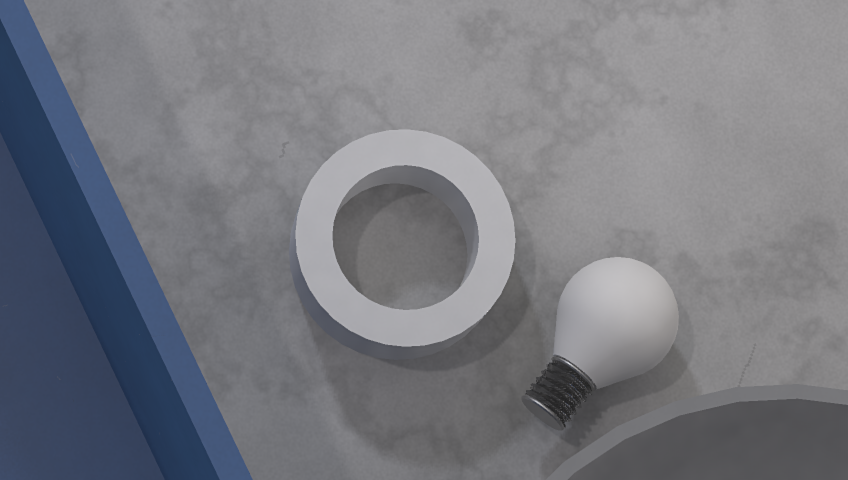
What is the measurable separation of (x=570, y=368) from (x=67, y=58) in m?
0.132

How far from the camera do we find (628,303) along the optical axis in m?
0.622

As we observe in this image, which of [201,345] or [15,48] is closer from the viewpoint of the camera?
[15,48]

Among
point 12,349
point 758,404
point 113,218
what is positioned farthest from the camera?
point 12,349

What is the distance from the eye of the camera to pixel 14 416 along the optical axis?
625 millimetres

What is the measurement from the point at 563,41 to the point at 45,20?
4.61 inches

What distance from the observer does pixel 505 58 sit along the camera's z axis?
0.657 m

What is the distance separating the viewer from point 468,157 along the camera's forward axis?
63.2 cm

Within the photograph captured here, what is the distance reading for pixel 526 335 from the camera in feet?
2.117

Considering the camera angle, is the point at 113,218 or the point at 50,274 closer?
the point at 113,218

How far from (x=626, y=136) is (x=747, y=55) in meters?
0.035

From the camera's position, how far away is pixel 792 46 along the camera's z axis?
0.666 metres

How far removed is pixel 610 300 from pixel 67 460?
0.401ft

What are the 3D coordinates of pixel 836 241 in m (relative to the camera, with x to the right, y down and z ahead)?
(0.094, 0.000, 0.658)

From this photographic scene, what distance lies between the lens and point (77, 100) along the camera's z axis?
643 millimetres

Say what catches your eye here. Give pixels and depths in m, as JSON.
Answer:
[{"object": "bulb", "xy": [604, 335], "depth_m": 0.622}]

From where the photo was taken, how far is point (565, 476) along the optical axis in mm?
577

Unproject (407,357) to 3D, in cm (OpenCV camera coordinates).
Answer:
(-0.4, 2.6, 63.8)
